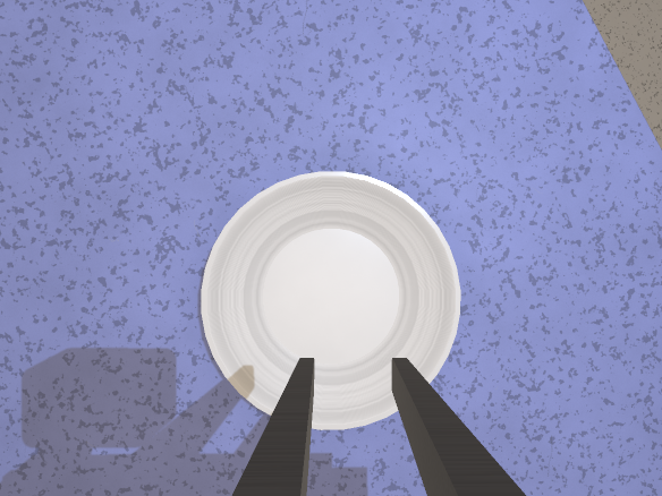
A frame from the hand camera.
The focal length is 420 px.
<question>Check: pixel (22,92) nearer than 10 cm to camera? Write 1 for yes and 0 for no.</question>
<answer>0</answer>
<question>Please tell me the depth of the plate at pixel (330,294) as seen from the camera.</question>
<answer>28 cm</answer>
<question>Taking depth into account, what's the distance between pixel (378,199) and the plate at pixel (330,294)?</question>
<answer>7 cm</answer>
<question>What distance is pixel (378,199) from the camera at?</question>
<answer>27 cm</answer>
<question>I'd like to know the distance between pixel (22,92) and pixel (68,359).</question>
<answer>18 cm</answer>
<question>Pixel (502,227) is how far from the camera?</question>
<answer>29 cm</answer>
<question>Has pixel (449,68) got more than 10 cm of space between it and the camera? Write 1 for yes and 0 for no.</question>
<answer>1</answer>
